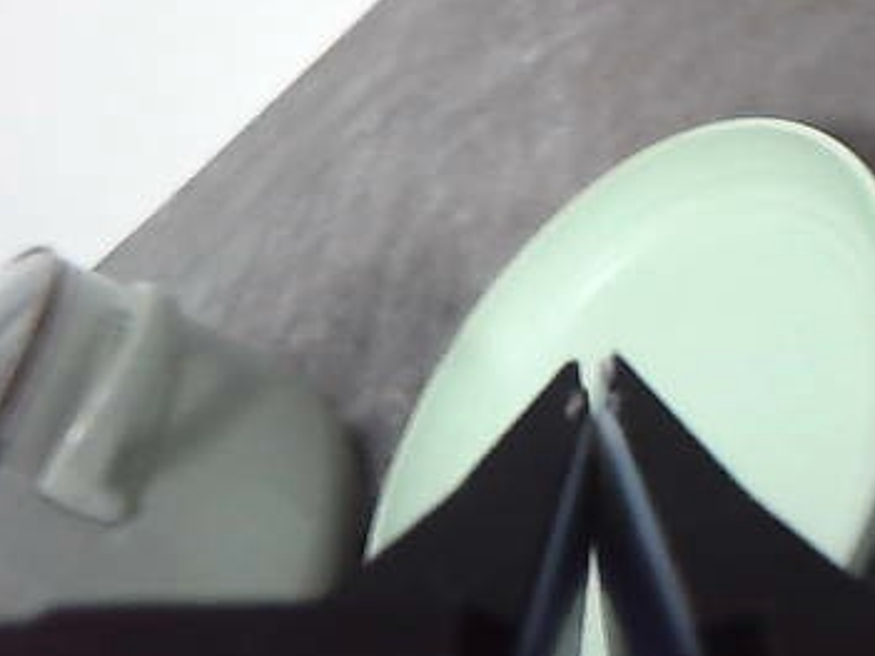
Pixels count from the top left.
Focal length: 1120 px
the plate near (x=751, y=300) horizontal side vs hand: right
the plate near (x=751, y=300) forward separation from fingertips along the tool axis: 0.174 m
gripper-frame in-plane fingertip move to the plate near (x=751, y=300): right by 0.046 m; down by 0.080 m
